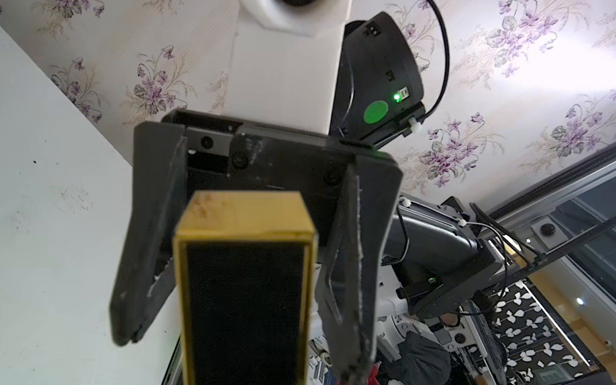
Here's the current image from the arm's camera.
[INFO] lens-to-point 535,32 distance: 67cm
[INFO] lens-to-point 196,38 distance: 65cm
[INFO] lens-to-point 329,23 distance: 14cm
[INFO] lens-to-point 333,49 distance: 14cm
[INFO] lens-to-point 34,197 distance: 44cm
[INFO] lens-to-point 28,193 distance: 44cm
